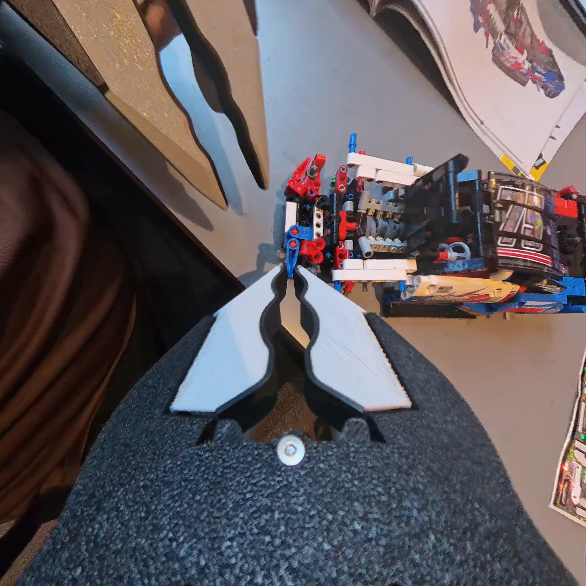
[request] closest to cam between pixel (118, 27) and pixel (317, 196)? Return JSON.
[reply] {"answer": "pixel (118, 27)"}
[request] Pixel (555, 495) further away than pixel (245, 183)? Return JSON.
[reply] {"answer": true}
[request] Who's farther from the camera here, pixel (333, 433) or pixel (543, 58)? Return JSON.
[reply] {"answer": "pixel (543, 58)"}
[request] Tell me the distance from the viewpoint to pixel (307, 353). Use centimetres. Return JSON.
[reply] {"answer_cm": 8.1}
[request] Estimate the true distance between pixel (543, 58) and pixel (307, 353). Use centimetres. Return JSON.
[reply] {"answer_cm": 50.4}
